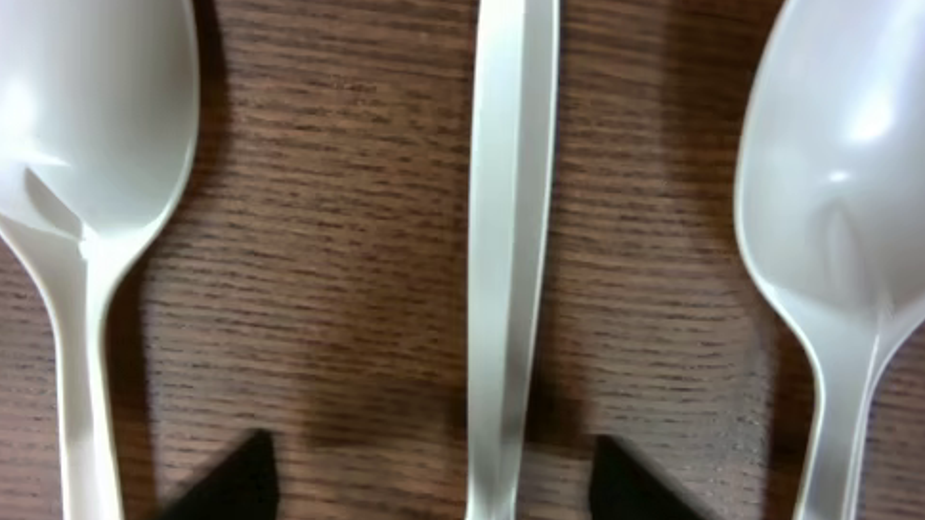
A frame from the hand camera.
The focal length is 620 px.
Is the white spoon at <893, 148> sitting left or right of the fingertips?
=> right
